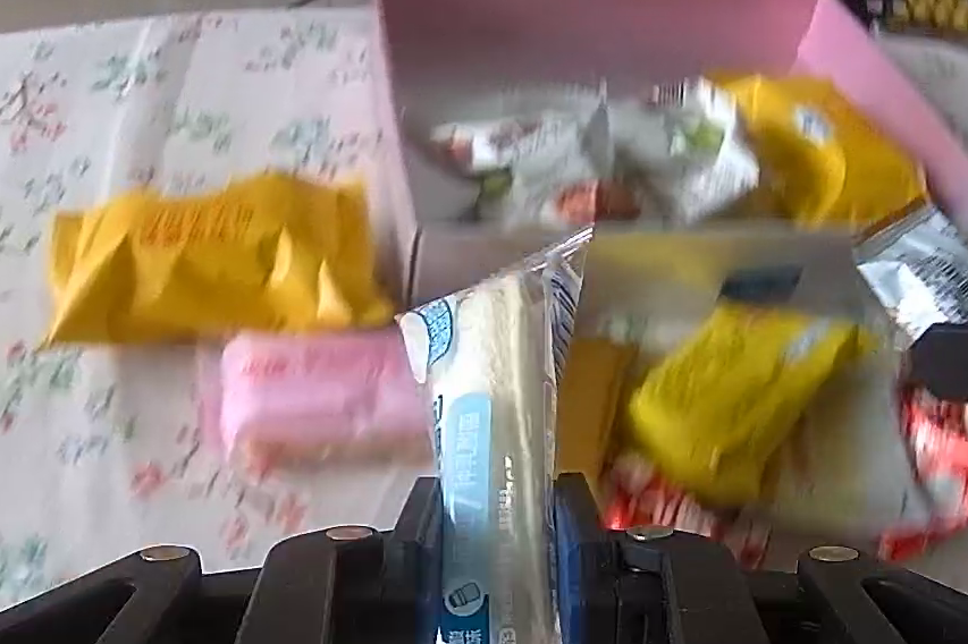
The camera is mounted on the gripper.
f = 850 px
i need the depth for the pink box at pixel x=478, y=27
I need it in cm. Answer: 41.0 centimetres from the camera.
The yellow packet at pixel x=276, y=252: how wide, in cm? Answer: Somewhere near 4.5 centimetres.
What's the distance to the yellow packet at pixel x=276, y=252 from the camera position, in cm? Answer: 25.3 centimetres, roughly.
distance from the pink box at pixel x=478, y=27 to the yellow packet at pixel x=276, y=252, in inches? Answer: Estimated: 8.1 inches.
